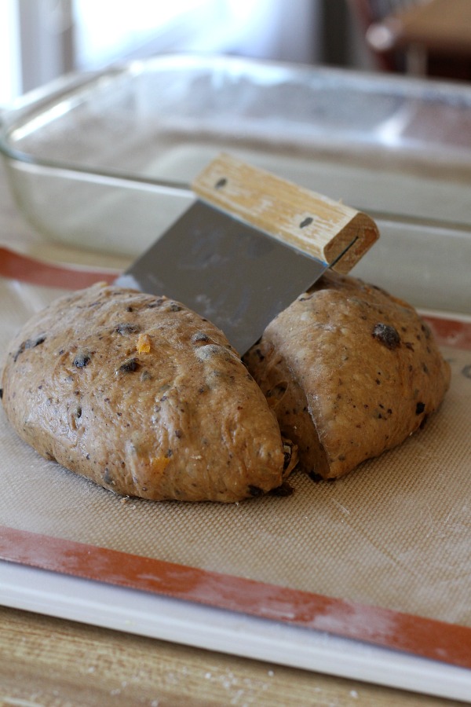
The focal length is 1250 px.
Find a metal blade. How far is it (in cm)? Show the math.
Position in the image: (224, 272)
Edges: (141, 256), (304, 289)
Span in pixels = √((304 - 141)² + (289 - 256)²) = 166 px
Actual span ≈ 10.4 cm
Depth = focal length × actual span / span in pixels = 1250 × 10.4 / 166 = 78.3 cm
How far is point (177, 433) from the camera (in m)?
0.66
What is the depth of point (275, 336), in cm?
73.4
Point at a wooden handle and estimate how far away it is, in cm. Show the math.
Position in the image: (287, 212)
Edges: (201, 173), (367, 248)
Span in pixels = √((367 - 201)² + (248 - 173)²) = 182 px
Actual span ≈ 11.3 cm
Depth = focal length × actual span / span in pixels = 1250 × 11.3 / 182 = 77.6 cm
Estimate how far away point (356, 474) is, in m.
0.71
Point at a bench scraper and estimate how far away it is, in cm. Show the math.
Position in the image: (248, 248)
Edges: (116, 283), (368, 217)
Span in pixels = √((368 - 116)² + (283 - 217)²) = 260 px
Actual span ≈ 16.2 cm
Depth = focal length × actual span / span in pixels = 1250 × 16.2 / 260 = 77.9 cm
